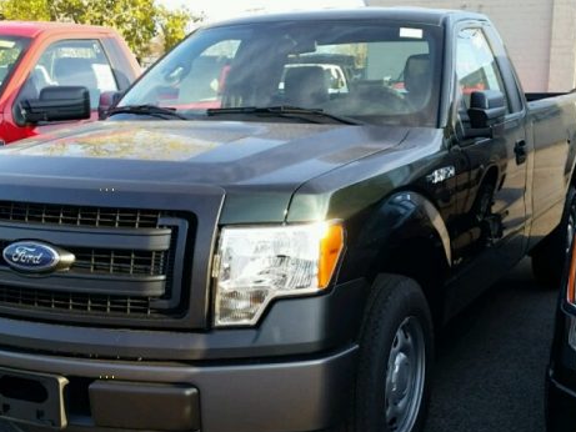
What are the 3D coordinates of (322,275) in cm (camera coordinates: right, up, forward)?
(11, -19, 274)

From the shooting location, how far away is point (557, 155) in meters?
5.80

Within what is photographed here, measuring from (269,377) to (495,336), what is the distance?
112 inches

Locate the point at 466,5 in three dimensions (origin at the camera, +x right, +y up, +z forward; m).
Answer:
(5.74, 6.77, 27.57)

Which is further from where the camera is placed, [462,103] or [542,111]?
[542,111]

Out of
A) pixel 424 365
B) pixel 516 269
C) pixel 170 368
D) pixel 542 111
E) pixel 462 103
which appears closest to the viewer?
pixel 170 368

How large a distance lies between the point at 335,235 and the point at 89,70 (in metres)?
3.90

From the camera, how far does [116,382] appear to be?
2654 mm

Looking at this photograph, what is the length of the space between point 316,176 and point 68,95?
8.63 ft

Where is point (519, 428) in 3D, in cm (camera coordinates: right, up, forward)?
(104, -96, 380)

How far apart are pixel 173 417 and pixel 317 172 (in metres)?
0.97

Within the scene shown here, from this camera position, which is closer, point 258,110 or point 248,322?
point 248,322

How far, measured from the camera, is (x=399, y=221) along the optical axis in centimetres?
317

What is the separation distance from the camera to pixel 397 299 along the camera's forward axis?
315cm

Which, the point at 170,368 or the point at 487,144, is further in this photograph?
the point at 487,144

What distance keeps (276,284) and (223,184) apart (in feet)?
1.23

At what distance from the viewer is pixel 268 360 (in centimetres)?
269

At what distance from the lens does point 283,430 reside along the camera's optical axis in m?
2.74

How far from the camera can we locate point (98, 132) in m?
3.71

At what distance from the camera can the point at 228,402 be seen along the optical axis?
267 centimetres

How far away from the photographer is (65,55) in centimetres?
591

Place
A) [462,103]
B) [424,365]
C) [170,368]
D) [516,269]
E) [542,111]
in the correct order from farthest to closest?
[516,269], [542,111], [462,103], [424,365], [170,368]

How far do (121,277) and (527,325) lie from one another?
3408 mm
